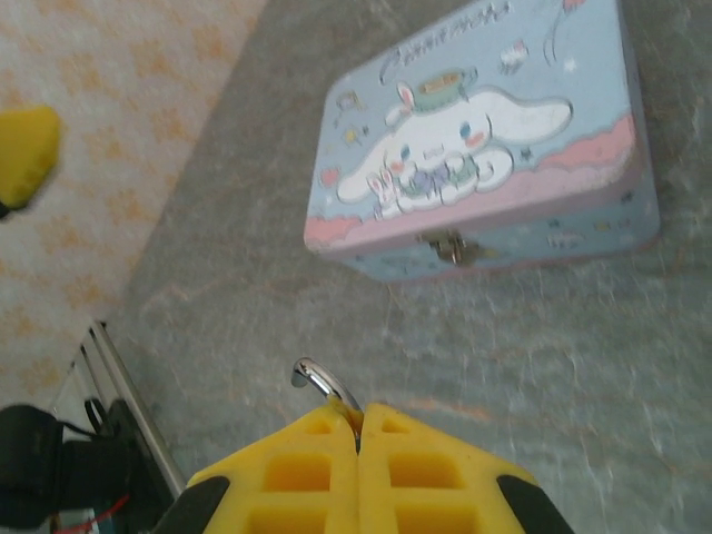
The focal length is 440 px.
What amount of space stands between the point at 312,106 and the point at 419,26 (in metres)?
0.136

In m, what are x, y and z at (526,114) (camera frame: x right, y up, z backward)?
(0.071, 0.064, -0.186)

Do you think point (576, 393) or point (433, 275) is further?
point (433, 275)

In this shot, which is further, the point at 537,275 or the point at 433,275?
the point at 433,275

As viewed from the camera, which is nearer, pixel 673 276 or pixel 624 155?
pixel 624 155

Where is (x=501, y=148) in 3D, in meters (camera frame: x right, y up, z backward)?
(0.061, 0.050, -0.189)

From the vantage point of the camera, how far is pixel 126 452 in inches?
16.80

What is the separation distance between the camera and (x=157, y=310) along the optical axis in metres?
0.537

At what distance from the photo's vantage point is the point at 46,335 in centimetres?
63.9

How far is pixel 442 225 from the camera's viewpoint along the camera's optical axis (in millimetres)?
199

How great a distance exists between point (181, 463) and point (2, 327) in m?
0.406

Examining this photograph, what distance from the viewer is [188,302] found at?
49.0 cm

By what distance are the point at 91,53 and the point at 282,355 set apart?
1.700ft

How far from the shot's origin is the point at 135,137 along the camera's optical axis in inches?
25.26

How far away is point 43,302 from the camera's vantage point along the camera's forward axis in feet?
2.049

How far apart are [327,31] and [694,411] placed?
485mm

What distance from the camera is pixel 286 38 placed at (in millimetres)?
560

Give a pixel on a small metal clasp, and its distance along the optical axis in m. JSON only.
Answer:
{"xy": [451, 246], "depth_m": 0.216}
